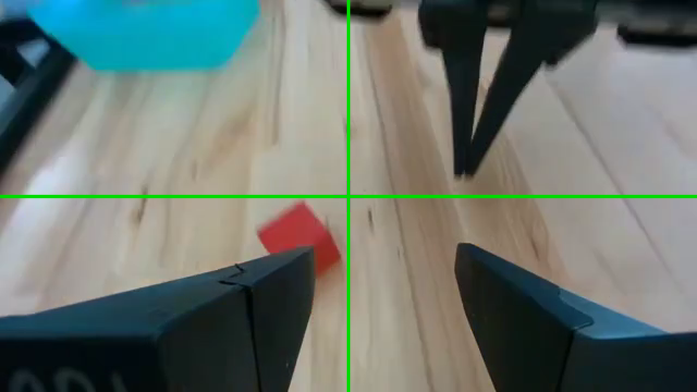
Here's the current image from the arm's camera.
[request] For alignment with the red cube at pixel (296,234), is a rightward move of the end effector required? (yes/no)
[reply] No
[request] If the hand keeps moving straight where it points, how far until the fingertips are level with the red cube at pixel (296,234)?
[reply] Close to 6.6 cm.
